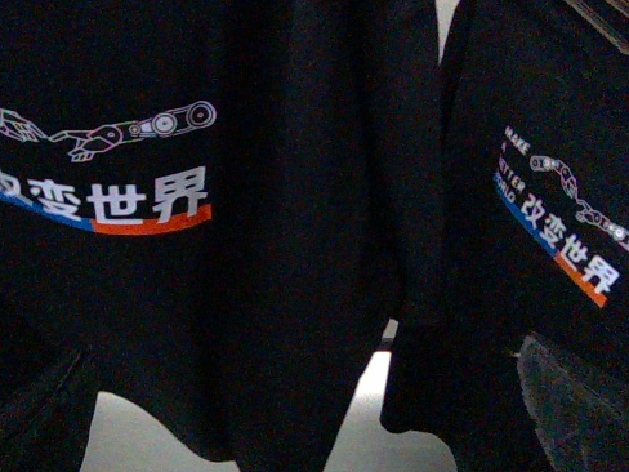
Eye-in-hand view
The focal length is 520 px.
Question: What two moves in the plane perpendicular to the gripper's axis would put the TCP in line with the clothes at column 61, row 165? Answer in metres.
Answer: 0.119 left and 0.043 down

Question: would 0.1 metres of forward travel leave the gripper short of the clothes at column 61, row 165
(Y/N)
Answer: Y.

